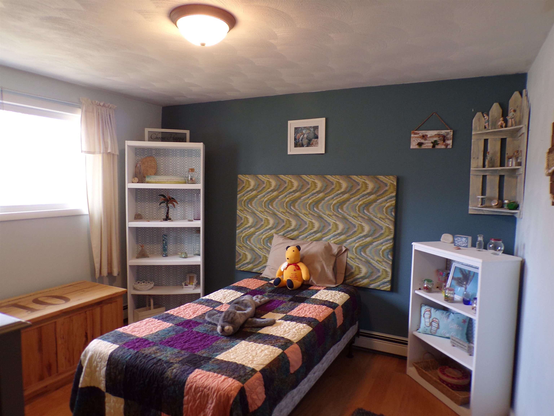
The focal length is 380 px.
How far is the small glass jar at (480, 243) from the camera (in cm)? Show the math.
Opposite edges: (480, 234), (479, 251)
Real size ≈ 12.2 cm
Size in the image = sqrt((480 - 479)^2 + (251 - 234)^2) = 17 px
Distance from the camera = focal length * real size / size in the image = 380 * 12.2 / 17 = 272.7 cm
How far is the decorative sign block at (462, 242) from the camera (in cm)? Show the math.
Opposite edges: (453, 240), (471, 242)
Real size ≈ 13.7 cm
Size in the image = sqrt((471 - 453)^2 + (242 - 240)^2) = 18 px
Distance from the camera = focal length * real size / size in the image = 380 * 13.7 / 18 = 289.2 cm
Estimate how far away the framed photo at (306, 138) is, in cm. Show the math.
Opposite edges: (288, 135), (325, 135)
Real size ≈ 35.8 cm
Size in the image = 325 - 288 = 37 px
Distance from the camera = focal length * real size / size in the image = 380 * 35.8 / 37 = 367.7 cm
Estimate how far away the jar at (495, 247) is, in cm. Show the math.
Opposite edges: (487, 246), (504, 246)
Real size ≈ 11.7 cm
Size in the image = 504 - 487 = 17 px
Distance from the camera = focal length * real size / size in the image = 380 * 11.7 / 17 = 261.5 cm
